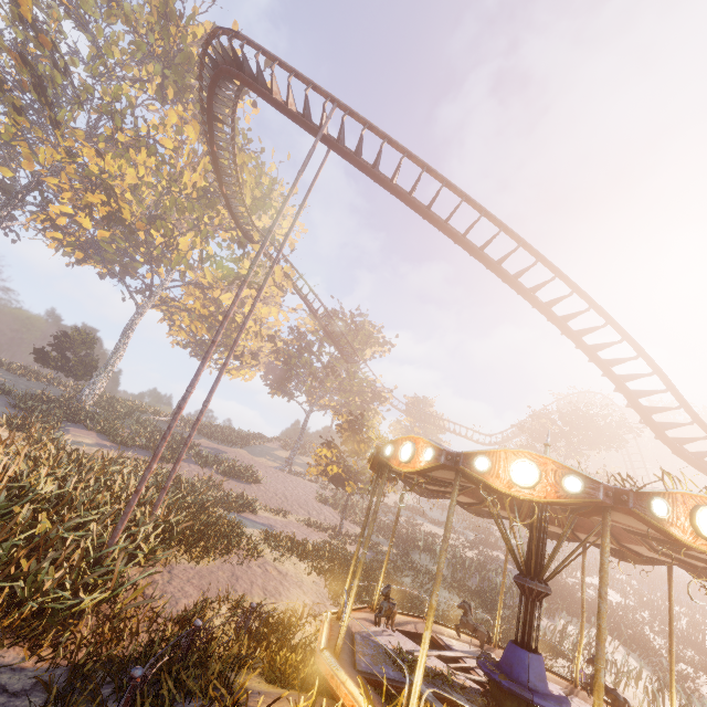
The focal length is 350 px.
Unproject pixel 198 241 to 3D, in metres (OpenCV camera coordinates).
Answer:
(-14.45, -10.44, 32.91)

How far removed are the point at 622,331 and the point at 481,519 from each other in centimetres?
3408

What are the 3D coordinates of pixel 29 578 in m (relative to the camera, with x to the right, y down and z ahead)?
(-5.78, 4.00, 6.30)

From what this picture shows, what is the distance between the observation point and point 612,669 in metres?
17.5

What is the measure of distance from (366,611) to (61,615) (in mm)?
6526

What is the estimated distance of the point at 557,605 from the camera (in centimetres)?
1998

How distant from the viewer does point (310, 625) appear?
30.2 feet

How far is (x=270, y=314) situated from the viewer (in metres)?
46.2

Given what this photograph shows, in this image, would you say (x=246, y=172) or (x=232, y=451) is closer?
(x=246, y=172)

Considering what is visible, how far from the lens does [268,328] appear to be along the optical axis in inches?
1706

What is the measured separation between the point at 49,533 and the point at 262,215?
41175 mm

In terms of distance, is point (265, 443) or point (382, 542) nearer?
point (382, 542)

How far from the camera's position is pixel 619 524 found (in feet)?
17.4

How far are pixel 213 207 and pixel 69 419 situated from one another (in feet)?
73.1

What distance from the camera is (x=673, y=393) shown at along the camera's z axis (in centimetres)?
1412

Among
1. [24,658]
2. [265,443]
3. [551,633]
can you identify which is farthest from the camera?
[265,443]

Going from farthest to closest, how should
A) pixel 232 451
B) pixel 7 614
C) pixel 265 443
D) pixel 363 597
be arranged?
pixel 265 443
pixel 232 451
pixel 363 597
pixel 7 614

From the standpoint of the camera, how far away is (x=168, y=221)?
1217 inches

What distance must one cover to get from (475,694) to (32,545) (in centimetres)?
866

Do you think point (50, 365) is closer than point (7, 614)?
No

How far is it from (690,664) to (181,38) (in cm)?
5828

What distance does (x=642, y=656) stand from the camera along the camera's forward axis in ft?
62.9

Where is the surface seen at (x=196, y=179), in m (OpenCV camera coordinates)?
(-14.12, -15.61, 31.72)
